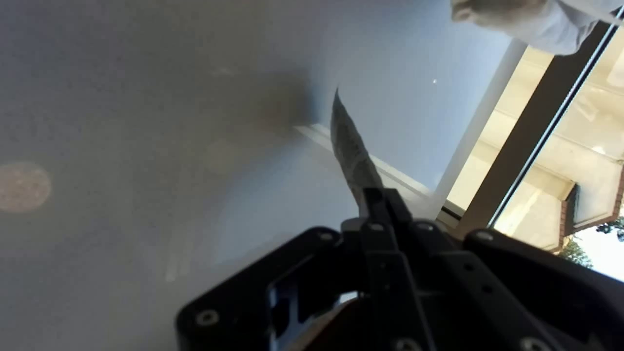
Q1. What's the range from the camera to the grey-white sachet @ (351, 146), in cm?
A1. 19.2

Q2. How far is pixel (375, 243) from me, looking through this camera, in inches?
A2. 4.5

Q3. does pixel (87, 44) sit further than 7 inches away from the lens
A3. no

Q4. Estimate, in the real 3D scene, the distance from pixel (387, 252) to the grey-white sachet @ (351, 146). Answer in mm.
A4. 96

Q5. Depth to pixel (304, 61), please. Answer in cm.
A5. 18.7

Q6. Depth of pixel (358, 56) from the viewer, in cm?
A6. 22.0

